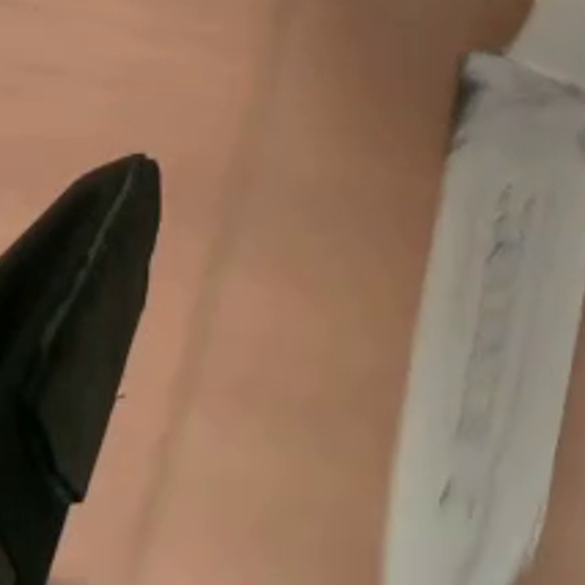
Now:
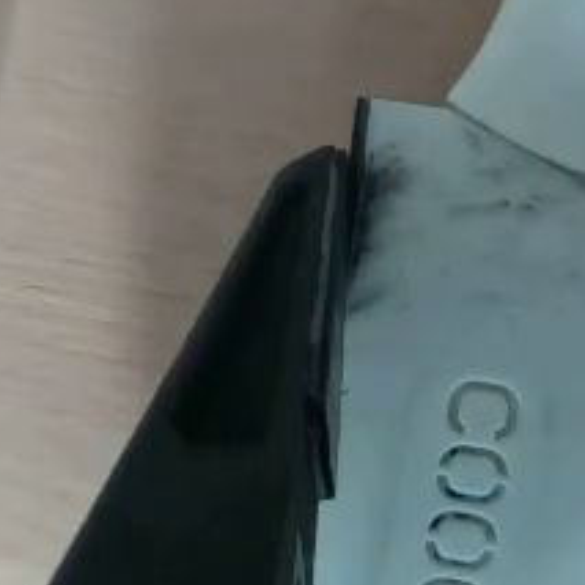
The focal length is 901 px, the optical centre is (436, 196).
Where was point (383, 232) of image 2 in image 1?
[469, 111]
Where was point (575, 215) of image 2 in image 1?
[570, 106]
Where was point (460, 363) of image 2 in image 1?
[504, 176]
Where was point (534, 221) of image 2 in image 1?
[548, 107]
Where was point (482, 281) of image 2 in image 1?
[519, 134]
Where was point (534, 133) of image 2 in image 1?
[550, 64]
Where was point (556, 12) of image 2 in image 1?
[563, 4]
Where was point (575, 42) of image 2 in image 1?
[572, 19]
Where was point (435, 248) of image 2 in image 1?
[496, 118]
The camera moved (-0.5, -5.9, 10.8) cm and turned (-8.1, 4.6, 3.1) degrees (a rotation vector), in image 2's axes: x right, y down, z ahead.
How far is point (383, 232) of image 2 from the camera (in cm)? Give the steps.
Match in image 1: (469, 111)
Lens distortion: small
Without the rotation = (469, 111) rotated by (8.1, -4.6, -3.1) degrees = (388, -20)
Disparity in y = -20 − 232 = -252 px
Pixels from centre = -20 − 196 = -216 px
Depth = (focal length × move down − pixels from centre × move ahead) / disparity = (901 × (-5.9) − (-216) × 10.8) / (-252) = (-5315.9 − (-2332.8)) / (-252) = -2983.1 / (-252) = 11.8 cm
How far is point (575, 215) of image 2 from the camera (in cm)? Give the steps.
Match in image 1: (570, 106)
Lens distortion: small
Without the rotation = (570, 106) rotated by (8.1, -4.6, -3.1) degrees = (490, -29)
Disparity in y = -29 − 215 = -244 px
Pixels from centre = -29 − 196 = -225 px
Depth = (focal length × move down − pixels from centre × move ahead) / disparity = (901 × (-5.9) − (-225) × 10.8) / (-244) = (-5315.9 − (-2430)) / (-244) = -2885.9 / (-244) = 11.8 cm
